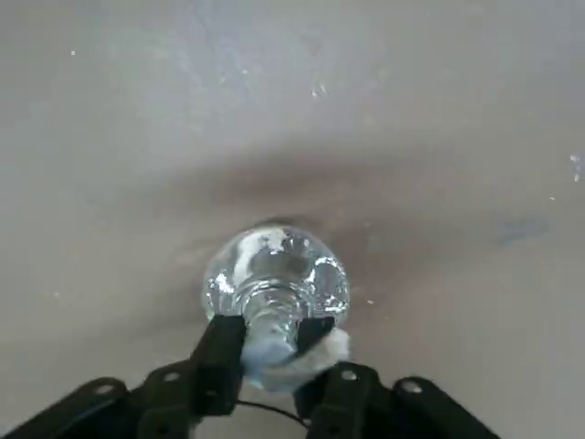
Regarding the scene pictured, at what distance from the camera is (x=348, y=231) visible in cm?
23.0

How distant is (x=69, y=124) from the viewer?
0.662ft

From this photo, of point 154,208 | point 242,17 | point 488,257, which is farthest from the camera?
point 488,257

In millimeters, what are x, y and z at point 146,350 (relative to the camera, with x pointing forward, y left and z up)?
(243, 103, -88)

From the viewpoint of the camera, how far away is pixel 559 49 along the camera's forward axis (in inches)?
8.20

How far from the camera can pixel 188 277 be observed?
231 mm

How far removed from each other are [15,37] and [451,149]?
255 millimetres

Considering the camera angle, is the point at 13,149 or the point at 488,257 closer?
the point at 13,149

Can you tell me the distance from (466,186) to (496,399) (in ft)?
0.58

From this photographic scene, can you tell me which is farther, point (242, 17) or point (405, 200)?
point (405, 200)

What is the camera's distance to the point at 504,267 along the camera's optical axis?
0.24m

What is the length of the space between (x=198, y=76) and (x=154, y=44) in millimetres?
29

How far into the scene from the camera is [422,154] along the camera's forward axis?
0.719ft

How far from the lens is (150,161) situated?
0.21 meters

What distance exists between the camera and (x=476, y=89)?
211 millimetres

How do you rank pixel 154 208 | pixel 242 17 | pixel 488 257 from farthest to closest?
pixel 488 257
pixel 154 208
pixel 242 17

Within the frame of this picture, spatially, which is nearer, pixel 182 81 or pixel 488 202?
pixel 182 81

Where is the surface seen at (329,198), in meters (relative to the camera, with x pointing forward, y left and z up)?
(0.223, -0.022, 0.015)

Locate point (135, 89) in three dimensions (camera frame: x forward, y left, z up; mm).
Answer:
(199, 90, 76)

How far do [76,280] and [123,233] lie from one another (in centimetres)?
4.6

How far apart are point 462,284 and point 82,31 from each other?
11.01 inches

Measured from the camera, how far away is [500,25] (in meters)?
0.20

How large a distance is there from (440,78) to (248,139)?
119 mm
